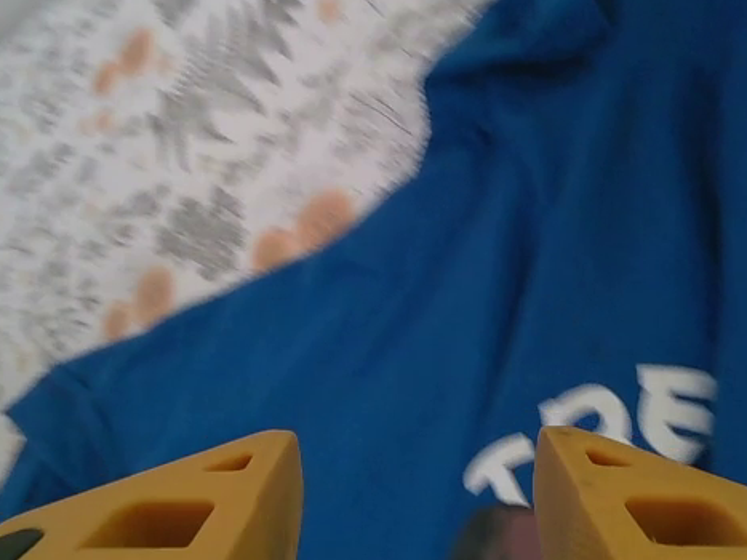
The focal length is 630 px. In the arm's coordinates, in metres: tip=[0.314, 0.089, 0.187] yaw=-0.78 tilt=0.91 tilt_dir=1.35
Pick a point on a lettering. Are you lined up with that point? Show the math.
Lettering: pixel (666, 413)
Spot straight below the gripper: (648, 432)
Gap right in the picture ≈ 0.006 m
Gap up in the picture ≈ 0.006 m
Picture right, in the arm's axes = (cos(yaw), sin(yaw)) = (cos(-0.78), sin(-0.78)) = (0.711, -0.703)
Picture up, in the arm's axes = (-sin(yaw), cos(yaw)) = (0.703, 0.711)
Move = gap right · picture right + gap up · picture up = 0.006 · (0.711, -0.703) + 0.006 · (0.703, 0.711) = (0.008, 0.000) m
Target = tip + move = (0.314, 0.089) + (0.008, 0.000) = (0.322, 0.089) m
Length of the move = √(0.008² + 0.000²) = 0.008 m
Lined up (within 0.02 m)? 0.008 < 0.02, so yes
